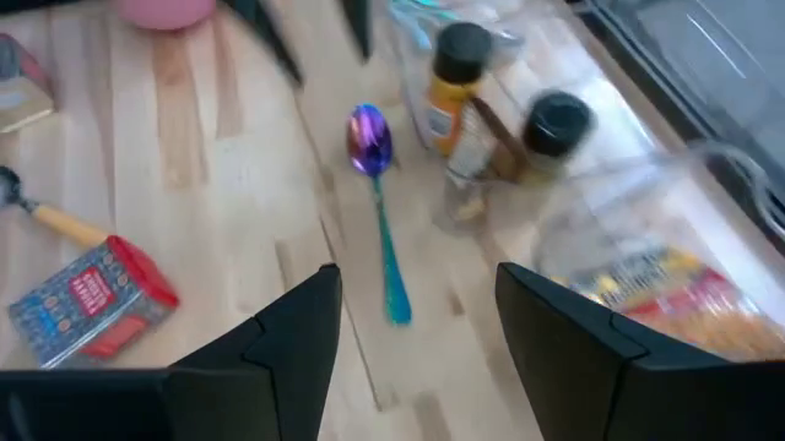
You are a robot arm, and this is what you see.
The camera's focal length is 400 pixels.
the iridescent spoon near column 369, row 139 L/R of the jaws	left
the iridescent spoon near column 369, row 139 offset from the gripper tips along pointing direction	0.26 metres
